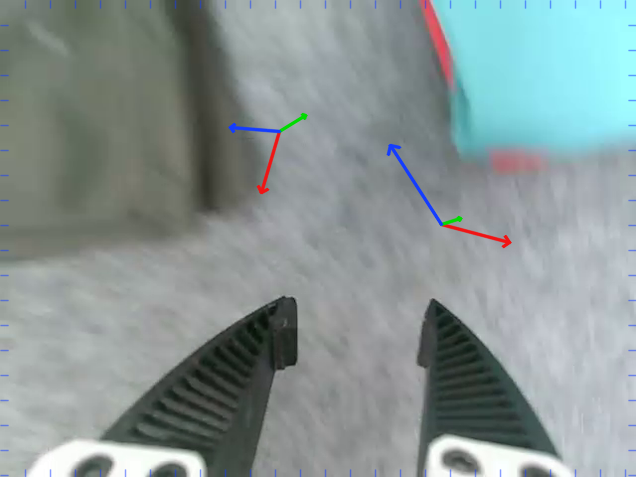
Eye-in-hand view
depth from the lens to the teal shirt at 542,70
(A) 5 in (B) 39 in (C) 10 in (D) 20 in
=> A
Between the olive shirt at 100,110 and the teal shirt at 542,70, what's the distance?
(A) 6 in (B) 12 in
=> A
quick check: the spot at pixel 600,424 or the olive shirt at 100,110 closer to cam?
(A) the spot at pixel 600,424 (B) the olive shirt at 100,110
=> B
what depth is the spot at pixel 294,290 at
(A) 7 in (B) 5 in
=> A
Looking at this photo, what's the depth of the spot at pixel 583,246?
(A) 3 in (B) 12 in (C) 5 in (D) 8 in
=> D
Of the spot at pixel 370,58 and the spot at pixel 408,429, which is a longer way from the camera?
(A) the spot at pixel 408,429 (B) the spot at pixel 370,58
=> A
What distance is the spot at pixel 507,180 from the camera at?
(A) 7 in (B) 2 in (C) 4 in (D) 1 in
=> A
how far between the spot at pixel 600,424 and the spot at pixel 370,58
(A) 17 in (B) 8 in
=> B
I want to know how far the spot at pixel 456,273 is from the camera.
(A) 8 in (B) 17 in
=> A
